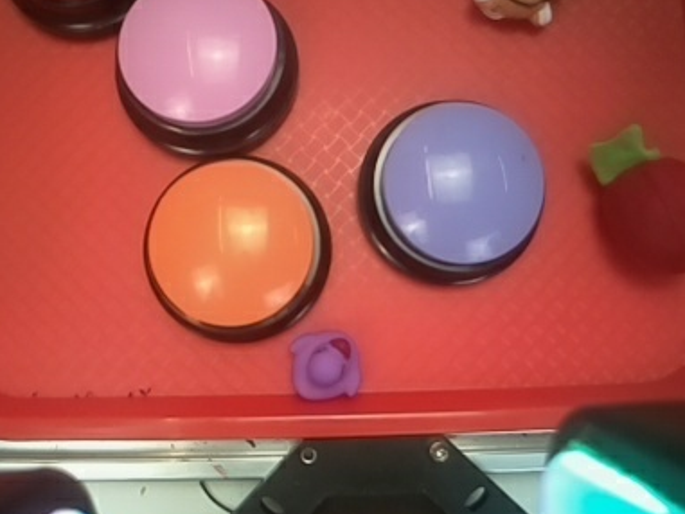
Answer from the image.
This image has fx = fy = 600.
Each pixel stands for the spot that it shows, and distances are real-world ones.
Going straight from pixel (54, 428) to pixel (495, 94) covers 27.1 centimeters.
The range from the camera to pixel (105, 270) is 28.7 centimeters.
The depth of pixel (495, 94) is 30.6 centimeters.
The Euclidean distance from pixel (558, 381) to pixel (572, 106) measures 14.0 centimeters.
